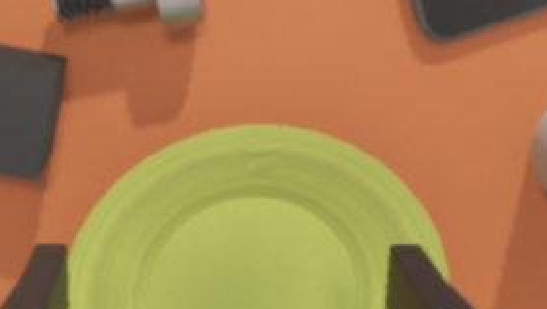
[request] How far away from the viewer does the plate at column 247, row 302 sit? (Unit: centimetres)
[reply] around 33.7 cm
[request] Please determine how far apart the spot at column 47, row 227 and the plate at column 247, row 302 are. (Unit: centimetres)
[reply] around 8.7 cm
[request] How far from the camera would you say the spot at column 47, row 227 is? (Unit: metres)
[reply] around 0.322 m
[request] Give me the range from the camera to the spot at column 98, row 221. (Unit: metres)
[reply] around 0.305 m
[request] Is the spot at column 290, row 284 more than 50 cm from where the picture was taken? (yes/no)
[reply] no
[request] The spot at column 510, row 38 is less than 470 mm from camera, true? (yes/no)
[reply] yes
